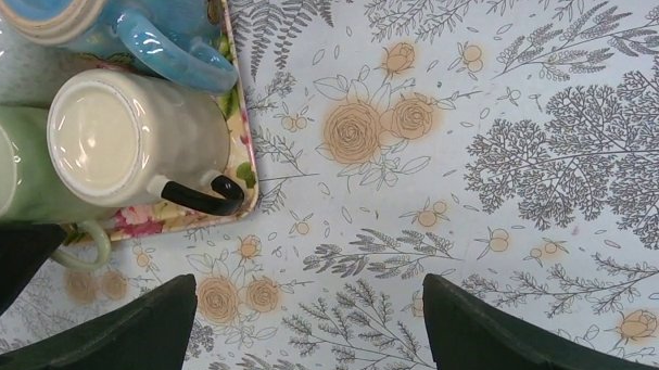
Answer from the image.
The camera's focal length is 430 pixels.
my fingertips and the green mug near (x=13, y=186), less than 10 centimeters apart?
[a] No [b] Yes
a

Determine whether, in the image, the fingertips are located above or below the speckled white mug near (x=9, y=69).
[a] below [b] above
a

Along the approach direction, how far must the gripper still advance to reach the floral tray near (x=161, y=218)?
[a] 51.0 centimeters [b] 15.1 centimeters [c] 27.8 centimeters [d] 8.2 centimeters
b

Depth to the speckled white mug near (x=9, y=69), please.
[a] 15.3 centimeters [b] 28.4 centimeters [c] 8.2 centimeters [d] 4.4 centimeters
b

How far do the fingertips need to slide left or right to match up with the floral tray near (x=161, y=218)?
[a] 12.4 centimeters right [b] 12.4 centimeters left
b

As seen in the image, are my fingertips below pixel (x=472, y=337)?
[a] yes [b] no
b

